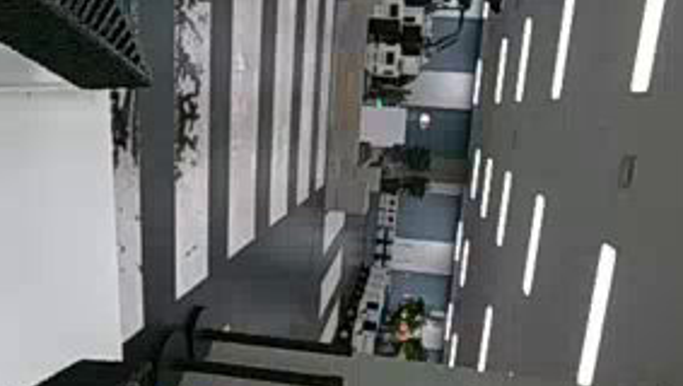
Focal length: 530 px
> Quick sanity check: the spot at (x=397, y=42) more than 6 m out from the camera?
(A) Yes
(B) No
A
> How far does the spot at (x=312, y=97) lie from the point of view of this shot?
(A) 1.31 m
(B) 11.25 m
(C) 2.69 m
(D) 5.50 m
D
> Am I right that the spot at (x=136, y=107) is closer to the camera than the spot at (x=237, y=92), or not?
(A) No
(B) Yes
B
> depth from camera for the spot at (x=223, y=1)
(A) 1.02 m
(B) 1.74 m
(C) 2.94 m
C
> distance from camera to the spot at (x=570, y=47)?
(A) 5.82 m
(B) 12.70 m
A
